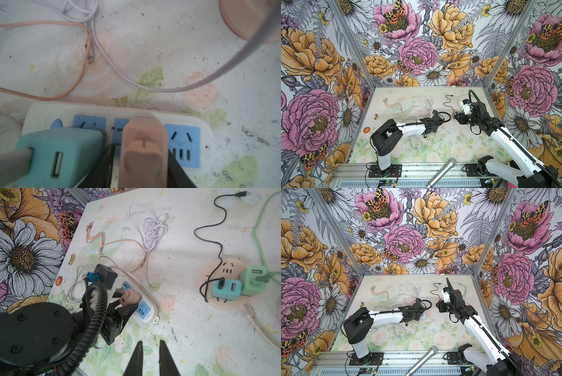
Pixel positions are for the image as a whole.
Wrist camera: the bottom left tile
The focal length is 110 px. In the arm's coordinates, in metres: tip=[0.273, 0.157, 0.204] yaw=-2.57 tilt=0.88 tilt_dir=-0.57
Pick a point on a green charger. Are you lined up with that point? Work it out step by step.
Green charger: at (254, 280)
Spot straight below the gripper: (185, 330)
Offset right in the image ≈ 0.123 m
Offset up in the image ≈ 0.074 m
Image right, in the arm's axes = (cos(yaw), sin(yaw)) = (cos(-2.57), sin(-2.57)) = (-0.841, -0.541)
Image up, in the arm's axes = (-sin(yaw), cos(yaw)) = (0.541, -0.841)
Move = offset right * image right + offset up * image up = 0.123 * (-0.841, -0.541) + 0.074 * (0.541, -0.841) = (-0.063, -0.129) m
Goal = tip + move = (0.273, 0.157) + (-0.063, -0.129) = (0.210, 0.028) m
Distance to move = sqrt((-0.063)^2 + (-0.129)^2) = 0.144 m
Lined up (within 0.02 m)? 0.144 >= 0.02, so no
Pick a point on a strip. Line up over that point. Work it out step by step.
Strip: at (149, 314)
Spot straight below the gripper: (185, 330)
Offset right in the image ≈ -0.082 m
Offset up in the image ≈ 0.035 m
Image right, in the arm's axes = (cos(yaw), sin(yaw)) = (cos(-2.57), sin(-2.57)) = (-0.841, -0.541)
Image up, in the arm's axes = (-sin(yaw), cos(yaw)) = (0.541, -0.841)
Move = offset right * image right + offset up * image up = -0.082 * (-0.841, -0.541) + 0.035 * (0.541, -0.841) = (0.088, 0.015) m
Goal = tip + move = (0.273, 0.157) + (0.088, 0.015) = (0.361, 0.172) m
Distance to move = sqrt(0.088^2 + 0.015^2) = 0.089 m
Lined up already (within 0.02 m)? 0.089 >= 0.02, so no
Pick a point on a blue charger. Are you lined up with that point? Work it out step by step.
Blue charger: at (227, 288)
Spot straight below the gripper: (185, 330)
Offset right in the image ≈ 0.086 m
Offset up in the image ≈ 0.067 m
Image right, in the arm's axes = (cos(yaw), sin(yaw)) = (cos(-2.57), sin(-2.57)) = (-0.841, -0.541)
Image up, in the arm's axes = (-sin(yaw), cos(yaw)) = (0.541, -0.841)
Move = offset right * image right + offset up * image up = 0.086 * (-0.841, -0.541) + 0.067 * (0.541, -0.841) = (-0.036, -0.103) m
Goal = tip + move = (0.273, 0.157) + (-0.036, -0.103) = (0.237, 0.054) m
Distance to move = sqrt((-0.036)^2 + (-0.103)^2) = 0.109 m
Lined up (within 0.02 m)? 0.109 >= 0.02, so no
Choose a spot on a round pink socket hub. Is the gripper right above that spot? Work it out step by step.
Round pink socket hub: at (215, 272)
Spot straight below the gripper: (185, 330)
Offset right in the image ≈ 0.080 m
Offset up in the image ≈ 0.114 m
Image right, in the arm's axes = (cos(yaw), sin(yaw)) = (cos(-2.57), sin(-2.57)) = (-0.841, -0.541)
Image up, in the arm's axes = (-sin(yaw), cos(yaw)) = (0.541, -0.841)
Move = offset right * image right + offset up * image up = 0.080 * (-0.841, -0.541) + 0.114 * (0.541, -0.841) = (-0.006, -0.139) m
Goal = tip + move = (0.273, 0.157) + (-0.006, -0.139) = (0.267, 0.018) m
Distance to move = sqrt((-0.006)^2 + (-0.139)^2) = 0.139 m
Lined up (within 0.02 m)? 0.139 >= 0.02, so no
